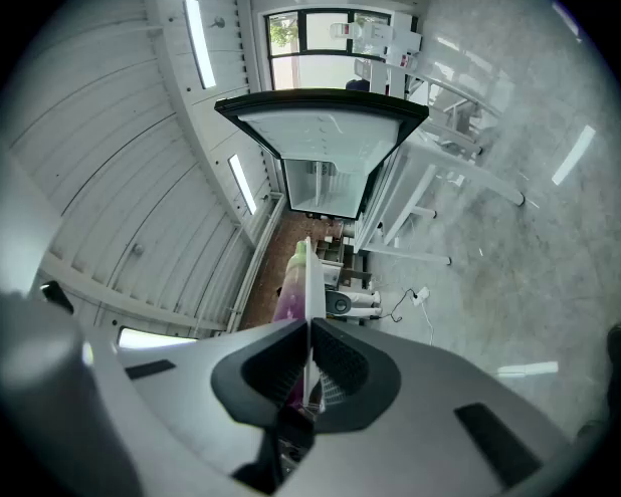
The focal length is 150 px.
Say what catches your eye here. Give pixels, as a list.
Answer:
- plate (308, 281)
- eggplant (288, 293)

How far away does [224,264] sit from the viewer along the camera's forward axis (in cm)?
284.6

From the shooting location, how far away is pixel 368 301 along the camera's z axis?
2.353 meters

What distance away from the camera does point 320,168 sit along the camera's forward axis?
82.2 centimetres

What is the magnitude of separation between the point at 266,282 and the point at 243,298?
672 mm

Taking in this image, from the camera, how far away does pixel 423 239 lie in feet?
4.505

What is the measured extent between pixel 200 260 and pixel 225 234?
75.8 cm

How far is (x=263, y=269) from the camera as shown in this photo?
3.686 meters

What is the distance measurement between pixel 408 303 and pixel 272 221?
358.5 cm

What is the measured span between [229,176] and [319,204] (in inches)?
94.39

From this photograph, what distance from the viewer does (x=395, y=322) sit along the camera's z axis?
162.6 cm

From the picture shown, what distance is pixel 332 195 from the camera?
1.040 meters

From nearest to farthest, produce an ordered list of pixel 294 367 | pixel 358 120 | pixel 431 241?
1. pixel 294 367
2. pixel 358 120
3. pixel 431 241

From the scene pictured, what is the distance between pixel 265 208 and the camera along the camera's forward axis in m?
4.282

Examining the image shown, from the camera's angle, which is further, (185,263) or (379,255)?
(379,255)

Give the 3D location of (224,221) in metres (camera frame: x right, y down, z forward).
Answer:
(-1.643, -0.516, 2.669)

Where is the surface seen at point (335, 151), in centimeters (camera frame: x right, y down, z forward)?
(9.0, -36.1, 50.1)

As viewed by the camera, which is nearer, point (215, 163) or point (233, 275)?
point (215, 163)
